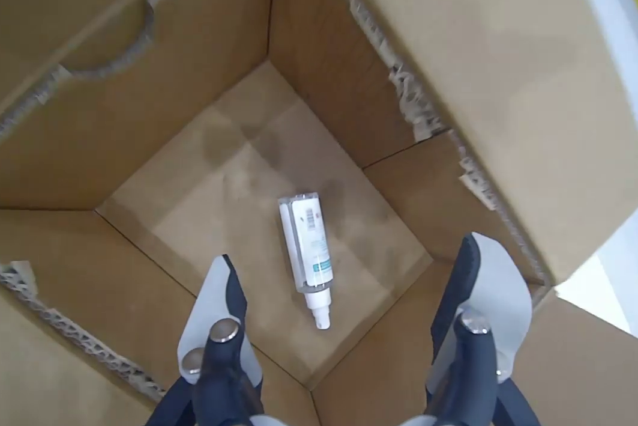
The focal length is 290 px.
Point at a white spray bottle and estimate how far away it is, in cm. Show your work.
Location: (309, 256)
Edges: (297, 195), (322, 330)
Size in pixels = √((322 − 297)² + (330 − 195)²) = 137 px
Actual size ≈ 14.0 cm
Distance from the camera = focal length × actual size ÷ size in pixels = 290 × 14.0 ÷ 137 = 29.6 cm
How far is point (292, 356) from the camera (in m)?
0.323
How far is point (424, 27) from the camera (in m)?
0.164
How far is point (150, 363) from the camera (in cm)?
16.3
